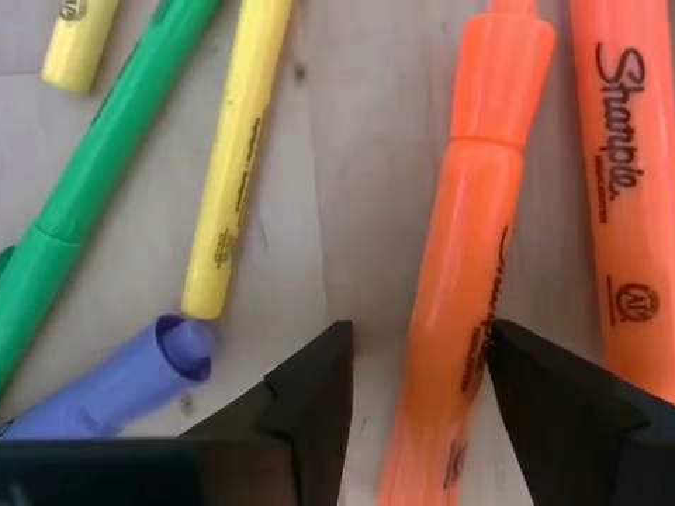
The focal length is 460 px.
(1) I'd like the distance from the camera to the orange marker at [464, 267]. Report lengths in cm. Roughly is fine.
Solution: 8 centimeters.
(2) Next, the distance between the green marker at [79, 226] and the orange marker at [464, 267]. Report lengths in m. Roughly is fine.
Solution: 0.08 meters.
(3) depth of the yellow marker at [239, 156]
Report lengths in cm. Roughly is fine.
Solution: 9 centimeters.
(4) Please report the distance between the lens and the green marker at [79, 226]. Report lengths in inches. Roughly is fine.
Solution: 4 inches.
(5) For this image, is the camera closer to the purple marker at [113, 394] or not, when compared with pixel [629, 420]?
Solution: No.
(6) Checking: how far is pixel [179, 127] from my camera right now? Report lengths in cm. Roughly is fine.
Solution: 10 centimeters.
